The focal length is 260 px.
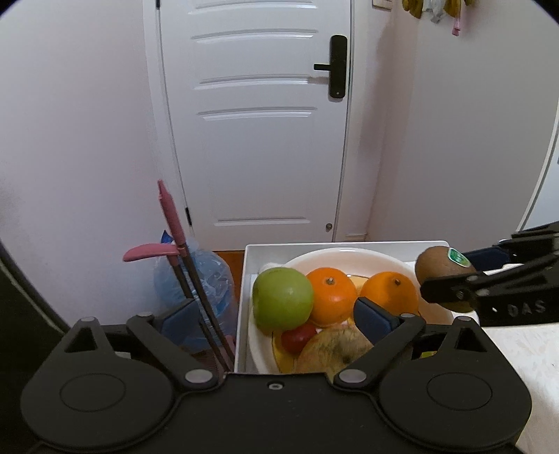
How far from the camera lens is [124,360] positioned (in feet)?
0.199

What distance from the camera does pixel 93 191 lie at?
595 millimetres

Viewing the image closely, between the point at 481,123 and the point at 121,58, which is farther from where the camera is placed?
the point at 121,58

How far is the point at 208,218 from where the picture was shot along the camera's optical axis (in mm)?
1312

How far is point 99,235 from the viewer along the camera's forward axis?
0.632 meters

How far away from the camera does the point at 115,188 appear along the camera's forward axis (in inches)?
28.07

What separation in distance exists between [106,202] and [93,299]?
0.292 metres

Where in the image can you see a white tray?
(244, 300)

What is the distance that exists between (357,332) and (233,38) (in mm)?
1070

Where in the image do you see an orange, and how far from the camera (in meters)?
[332,295], 0.229 meters

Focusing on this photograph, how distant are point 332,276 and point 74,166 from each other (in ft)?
2.188

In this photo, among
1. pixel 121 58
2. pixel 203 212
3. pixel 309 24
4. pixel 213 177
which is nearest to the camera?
pixel 121 58

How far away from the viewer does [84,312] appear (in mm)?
537

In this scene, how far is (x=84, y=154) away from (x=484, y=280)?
0.807m

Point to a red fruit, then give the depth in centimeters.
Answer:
(297, 337), 21.2 centimeters

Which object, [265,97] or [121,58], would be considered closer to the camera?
[121,58]

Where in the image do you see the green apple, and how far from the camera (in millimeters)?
[282,298], 193 millimeters

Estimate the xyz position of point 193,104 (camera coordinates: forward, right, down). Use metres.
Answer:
(0.940, -0.347, -0.577)

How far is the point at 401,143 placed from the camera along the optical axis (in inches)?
35.78

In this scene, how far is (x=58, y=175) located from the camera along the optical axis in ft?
1.449

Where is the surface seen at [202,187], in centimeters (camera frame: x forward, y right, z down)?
(119.4, -35.4, -26.5)
